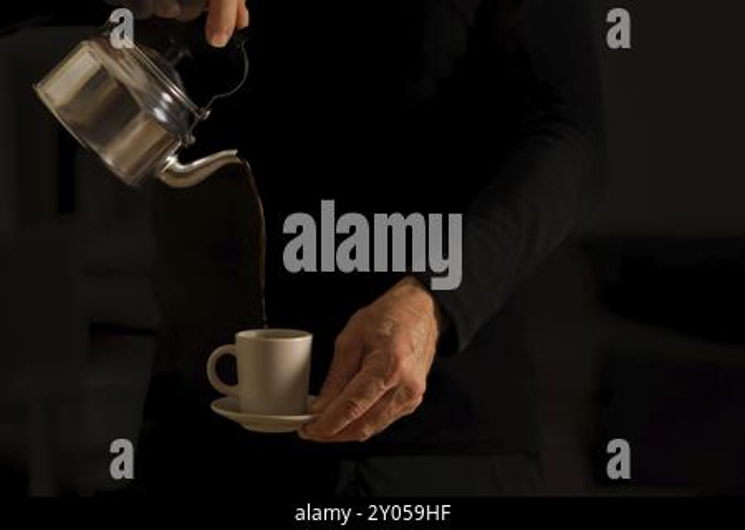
what depth is the white saucer at
(Unit: m) Roughly is fine. Number only. Answer: 1.7
What's the camera depth reading for the metal kettle @ x=133, y=110? (Unit: m) Roughly is fine. Number only. Answer: 1.7
Give me the range from the camera to the white coffee cup. (Unit: m) Roughly is fine. Number only. Answer: 1.7
